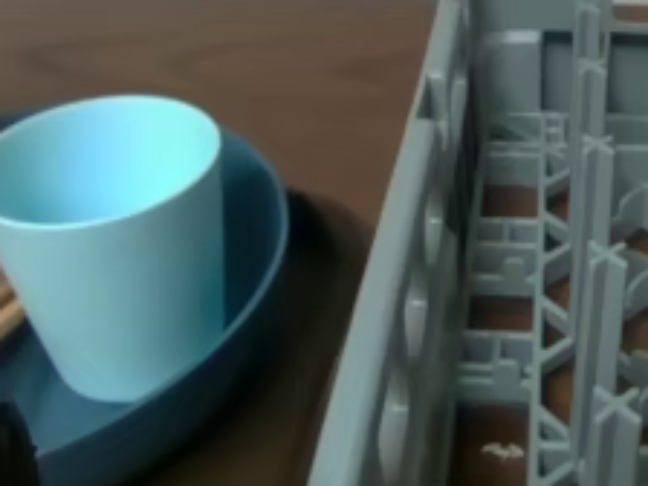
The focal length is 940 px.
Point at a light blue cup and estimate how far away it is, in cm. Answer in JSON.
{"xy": [94, 177], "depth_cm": 31.6}
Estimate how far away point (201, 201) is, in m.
0.283
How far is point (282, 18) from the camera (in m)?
0.594
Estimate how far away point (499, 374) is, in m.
0.311
